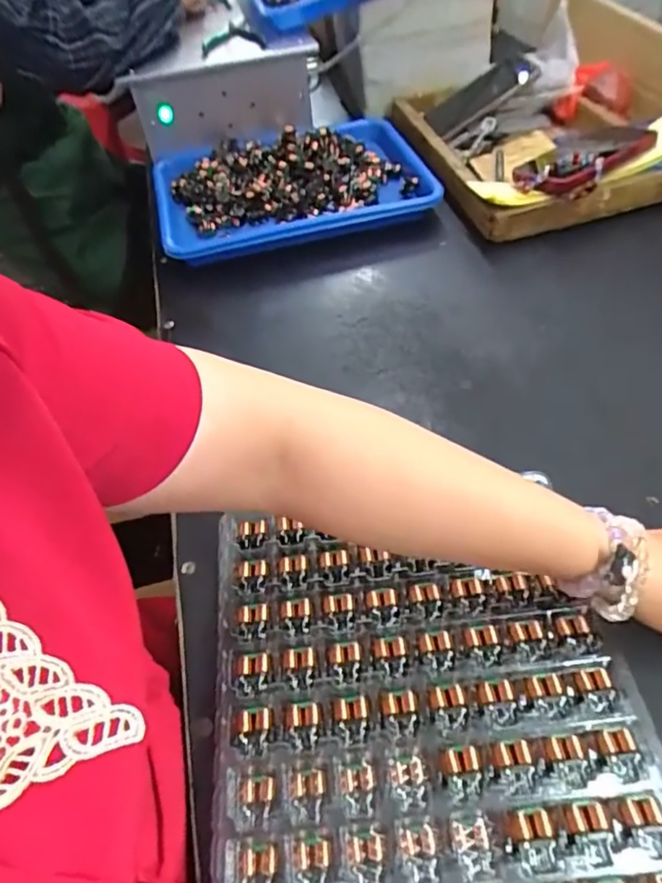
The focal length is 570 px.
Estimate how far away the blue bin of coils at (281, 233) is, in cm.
72.7
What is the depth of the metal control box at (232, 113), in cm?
76.3
